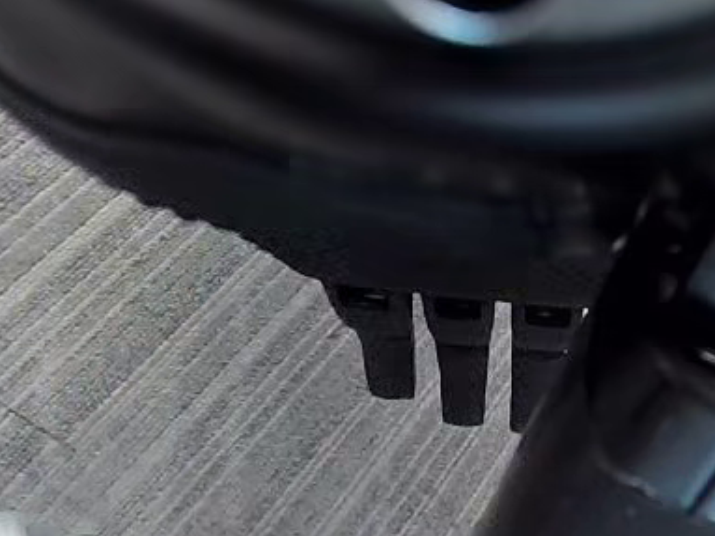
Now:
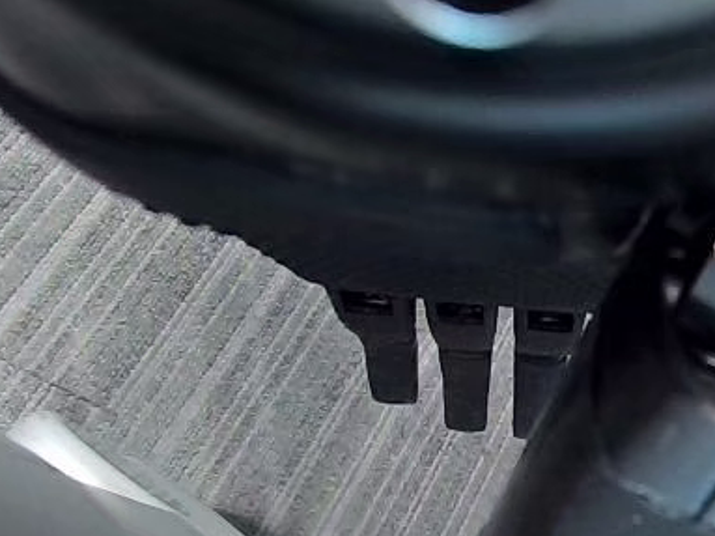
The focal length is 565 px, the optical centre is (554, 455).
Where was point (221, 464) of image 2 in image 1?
[178, 512]
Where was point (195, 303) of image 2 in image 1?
[178, 343]
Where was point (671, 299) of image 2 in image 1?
on the gripper
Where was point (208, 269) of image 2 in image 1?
[198, 310]
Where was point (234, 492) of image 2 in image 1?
out of view
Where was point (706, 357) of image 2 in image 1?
on the gripper
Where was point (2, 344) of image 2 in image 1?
out of view
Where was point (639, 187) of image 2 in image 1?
on the gripper
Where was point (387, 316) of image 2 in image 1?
on the gripper
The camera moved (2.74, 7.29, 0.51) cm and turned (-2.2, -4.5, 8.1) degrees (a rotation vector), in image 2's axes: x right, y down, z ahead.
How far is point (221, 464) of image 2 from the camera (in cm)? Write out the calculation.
Match in image 1: (178, 512)
Lens distortion: small
Corrected for the turn = (178, 512) rotated by (2.2, 4.5, -8.1) degrees = (250, 535)
Parallax in y = 535 - 464 = 71 px
Pixels from centre = 535 - 455 = 80 px
Depth = (focal length * move down - pixels from centre * move ahead) / parallax = (565 * 7.29 - 80 * 0.51) / 71 = (4118.85 - 40.8) / 71 = 4078.05 / 71 = 57.4 cm
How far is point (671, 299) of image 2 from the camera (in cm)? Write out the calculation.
Match in image 1: it moves with the camera, so can't triangulate
Estimated depth ~ 5.1 cm
